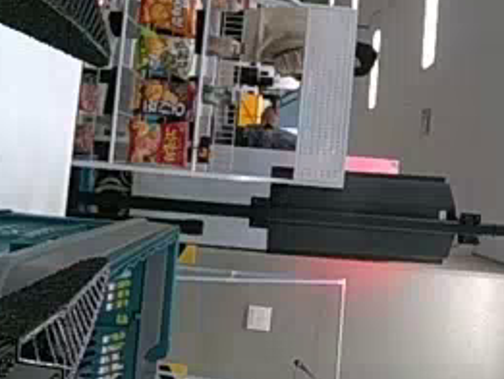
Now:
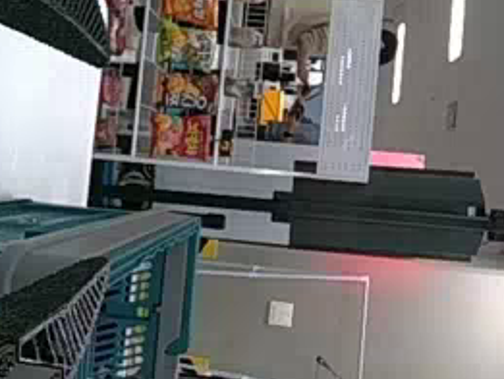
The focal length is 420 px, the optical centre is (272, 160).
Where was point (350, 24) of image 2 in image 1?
[326, 32]
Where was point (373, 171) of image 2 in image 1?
[349, 176]
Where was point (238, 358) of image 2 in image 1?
[217, 363]
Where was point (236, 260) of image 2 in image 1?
[214, 265]
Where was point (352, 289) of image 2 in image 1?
[329, 292]
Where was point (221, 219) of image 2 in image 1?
[199, 225]
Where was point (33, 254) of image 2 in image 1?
[23, 264]
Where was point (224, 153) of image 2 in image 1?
[202, 160]
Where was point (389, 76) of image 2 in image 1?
[364, 86]
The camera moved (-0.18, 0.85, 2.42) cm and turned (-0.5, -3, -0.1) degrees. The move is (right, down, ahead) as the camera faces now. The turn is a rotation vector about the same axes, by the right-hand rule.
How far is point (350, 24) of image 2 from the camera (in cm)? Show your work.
Match in image 1: (326, 32)
Lens distortion: small
Corrected for the turn = (326, 32) rotated by (0.5, 3, 0.1) degrees = (349, 27)
Disparity in y = 27 - 24 = 3 px, too small to triangulate
Depth by eye ≈ 157.3 cm
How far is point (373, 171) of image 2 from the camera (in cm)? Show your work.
Match in image 1: (349, 176)
Lens distortion: small
Corrected for the turn = (349, 176) rotated by (0.5, 3, 0.1) degrees = (372, 173)
Disparity in y = 173 - 171 = 2 px, too small to triangulate
Depth by eye ≈ 161.0 cm
